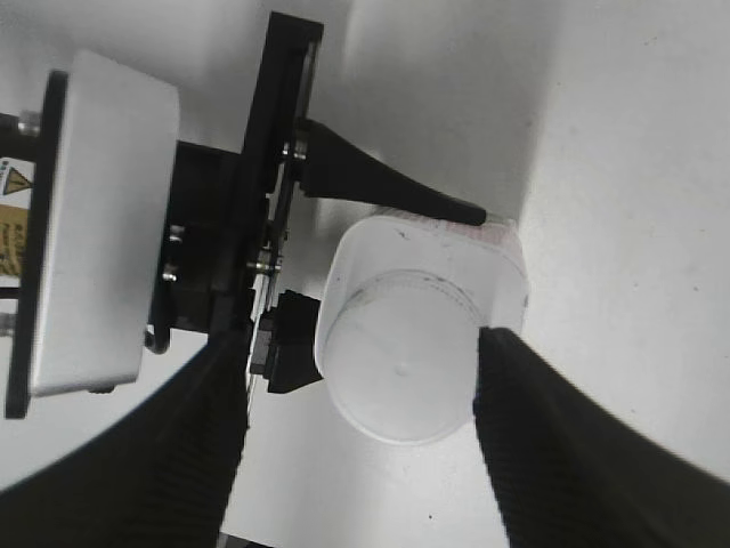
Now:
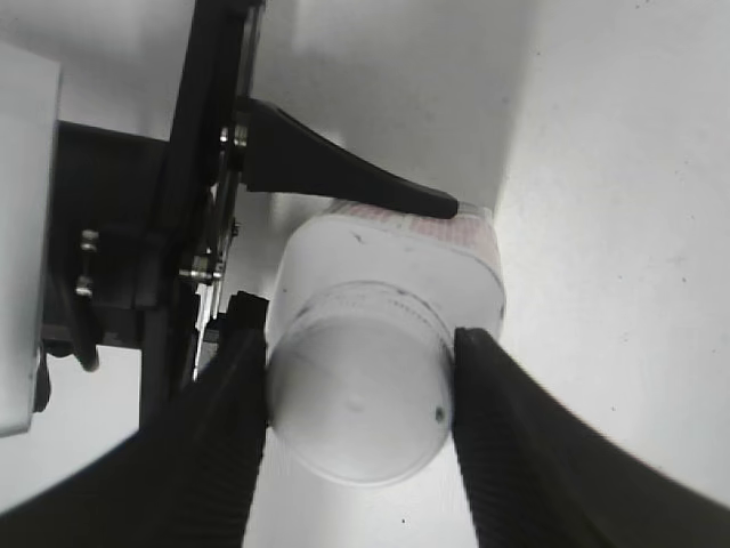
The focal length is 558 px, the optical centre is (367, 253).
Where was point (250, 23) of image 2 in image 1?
[309, 56]
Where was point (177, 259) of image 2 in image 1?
[245, 253]
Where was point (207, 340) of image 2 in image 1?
[262, 329]
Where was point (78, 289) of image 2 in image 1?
[164, 274]
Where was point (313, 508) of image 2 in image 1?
[344, 501]
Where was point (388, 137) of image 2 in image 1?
[422, 155]
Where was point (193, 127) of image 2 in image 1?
[261, 142]
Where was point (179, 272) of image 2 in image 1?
[247, 264]
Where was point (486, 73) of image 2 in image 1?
[511, 99]
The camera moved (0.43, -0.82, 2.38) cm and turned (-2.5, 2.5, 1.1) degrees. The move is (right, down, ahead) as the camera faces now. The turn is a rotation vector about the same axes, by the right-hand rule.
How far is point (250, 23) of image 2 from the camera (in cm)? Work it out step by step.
Match in image 1: (309, 56)
Lens distortion: small
Without the rotation = (309, 56) rotated by (2.5, -2.5, -1.1) degrees = (279, 28)
Shift in x = 279 - 250 = 29 px
Pixels from centre = 279 - 367 = -88 px
Depth = (focal length * move right - pixels from centre * move ahead) / shift = (558 * 0.43 - (-88) * 2.38) / 29 = (239.94 - (-209.44)) / 29 = 449.38 / 29 = 15.5 cm
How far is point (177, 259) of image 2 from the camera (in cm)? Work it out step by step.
Match in image 1: (245, 253)
Lens distortion: small
Without the rotation = (245, 253) rotated by (2.5, -2.5, -1.1) degrees = (219, 231)
Shift in x = 219 - 177 = 42 px
Pixels from centre = 219 - 367 = -148 px
Depth = (focal length * move right - pixels from centre * move ahead) / shift = (558 * 0.43 - (-148) * 2.38) / 42 = (239.94 - (-352.24)) / 42 = 592.18 / 42 = 14.1 cm
